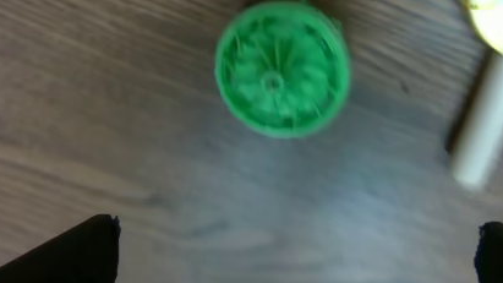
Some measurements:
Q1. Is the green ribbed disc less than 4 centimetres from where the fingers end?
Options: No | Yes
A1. No

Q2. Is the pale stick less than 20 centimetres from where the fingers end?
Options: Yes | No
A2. Yes

